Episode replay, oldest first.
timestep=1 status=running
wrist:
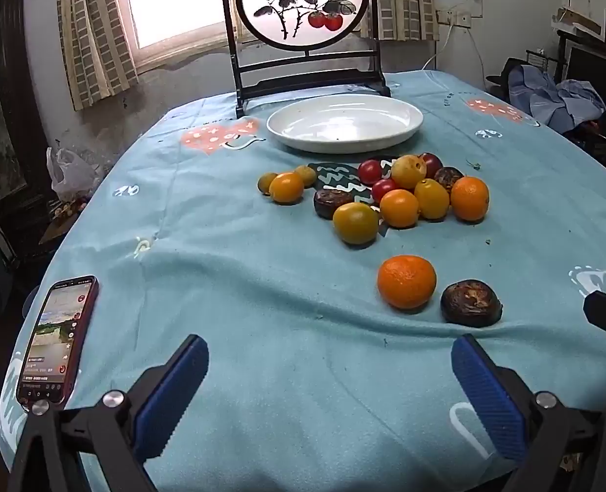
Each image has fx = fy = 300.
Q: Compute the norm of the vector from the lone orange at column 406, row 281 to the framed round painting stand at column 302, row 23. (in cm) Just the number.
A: 65.3
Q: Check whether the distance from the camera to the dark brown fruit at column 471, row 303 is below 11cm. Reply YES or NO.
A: NO
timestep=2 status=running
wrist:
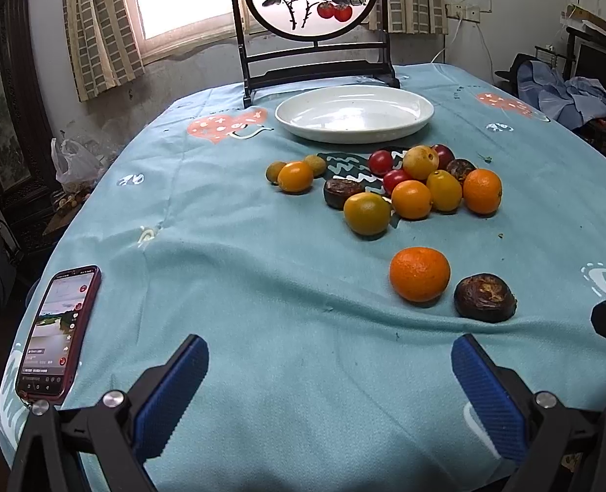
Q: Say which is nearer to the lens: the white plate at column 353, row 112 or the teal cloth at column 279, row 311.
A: teal cloth
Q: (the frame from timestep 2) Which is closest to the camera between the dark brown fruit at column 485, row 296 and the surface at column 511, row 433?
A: surface at column 511, row 433
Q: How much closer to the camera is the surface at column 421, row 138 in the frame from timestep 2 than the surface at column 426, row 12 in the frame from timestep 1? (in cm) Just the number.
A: 47.0
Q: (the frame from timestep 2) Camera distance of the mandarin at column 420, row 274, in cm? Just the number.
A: 19.2
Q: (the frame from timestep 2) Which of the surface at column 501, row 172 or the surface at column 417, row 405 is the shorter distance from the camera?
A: surface at column 417, row 405
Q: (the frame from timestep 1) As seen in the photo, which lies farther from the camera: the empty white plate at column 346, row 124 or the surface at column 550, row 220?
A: empty white plate at column 346, row 124
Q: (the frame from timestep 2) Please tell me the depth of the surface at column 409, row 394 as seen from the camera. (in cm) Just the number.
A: 14.9
